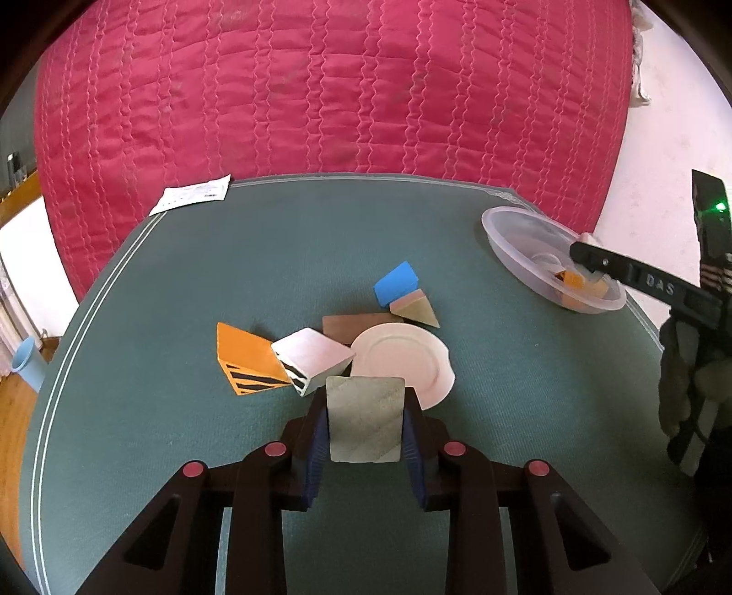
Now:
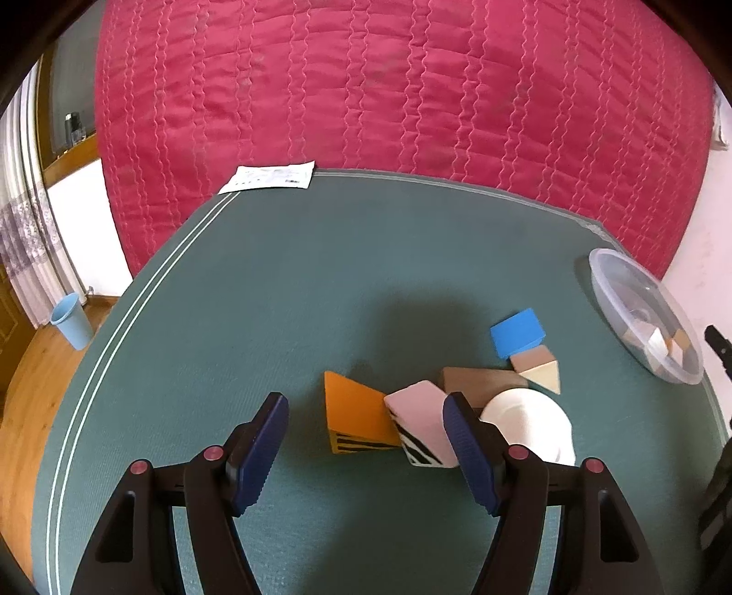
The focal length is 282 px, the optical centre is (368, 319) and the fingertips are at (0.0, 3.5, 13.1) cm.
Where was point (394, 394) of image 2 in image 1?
[280, 340]
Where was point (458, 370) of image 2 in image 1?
[336, 317]
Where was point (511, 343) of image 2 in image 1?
[390, 292]
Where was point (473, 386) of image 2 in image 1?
[348, 327]
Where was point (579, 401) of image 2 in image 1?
[463, 332]
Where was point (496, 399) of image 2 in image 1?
[364, 333]
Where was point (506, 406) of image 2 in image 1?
[375, 337]
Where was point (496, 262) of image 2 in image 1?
[388, 233]
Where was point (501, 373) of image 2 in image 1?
[377, 315]
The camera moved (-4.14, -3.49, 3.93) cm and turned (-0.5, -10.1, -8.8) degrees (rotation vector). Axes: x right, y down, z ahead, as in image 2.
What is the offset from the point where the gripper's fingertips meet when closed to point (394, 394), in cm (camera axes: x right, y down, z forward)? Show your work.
Match in image 1: (280, 340)
Lens distortion: small
With the camera's turn undone = (280, 340) rotated by (0.5, 10.1, 8.8) degrees = (330, 327)
Disparity in y = 327 - 394 = -67 px
Pixels from centre = 327 - 319 = 8 px
Depth = (focal length × move down - pixels from centre × move ahead) / disparity = (282 × (-3.49) - 8 × 3.93) / (-67) = (-984.18 - 31.44) / (-67) = -1015.62 / (-67) = 15.2 cm
Right of the camera ≈ 1.5 cm
Down from the camera ≈ 4.2 cm
Offset = (right, down, depth) - fingertips = (1.5, 4.2, 15.2) - (0.0, 3.5, 13.1) = (1.5, 0.7, 2.1) cm
Would the fingertips close on that exact spot? no
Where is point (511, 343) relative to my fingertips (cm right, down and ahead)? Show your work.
Match in image 1: (390, 292)
Lens distortion: too large to triangulate
Depth ≈ 18.5 cm
Right of the camera ≈ 10.4 cm
Down from the camera ≈ 1.7 cm
Offset = (right, down, depth) - fingertips = (10.4, 1.7, 18.5) - (0.0, 3.5, 13.1) = (10.4, -1.8, 5.4) cm
Would the fingertips close on that exact spot? no
